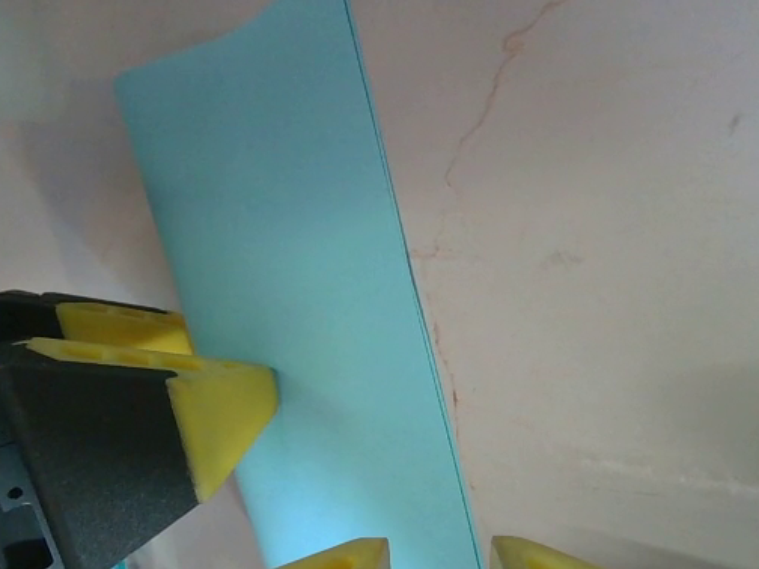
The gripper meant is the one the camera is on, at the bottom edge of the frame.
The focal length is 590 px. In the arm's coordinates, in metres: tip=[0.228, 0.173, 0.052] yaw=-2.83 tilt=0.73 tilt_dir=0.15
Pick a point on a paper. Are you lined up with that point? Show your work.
Paper: pixel (256, 140)
Where the gripper would land if lowered straight down: (573, 463)
Error right in the image ~ -0.104 m
Error up in the image ~ 0.063 m
Image right, in the arm's axes = (cos(yaw), sin(yaw)) = (cos(-2.83), sin(-2.83)) = (-0.952, -0.307)
Image up, in the arm's axes = (-sin(yaw), cos(yaw)) = (0.307, -0.952)
Move = error right * image right + error up * image up = -0.104 * (-0.952, -0.307) + 0.063 * (0.307, -0.952) = (0.118, -0.028) m
New position = tip + move = (0.228, 0.173) + (0.118, -0.028) = (0.346, 0.145) m
Length of the move = sqrt(0.118**2 + (-0.028)**2) = 0.121 m
Lined up (within 0.02 m)? 0.121 >= 0.02, so no
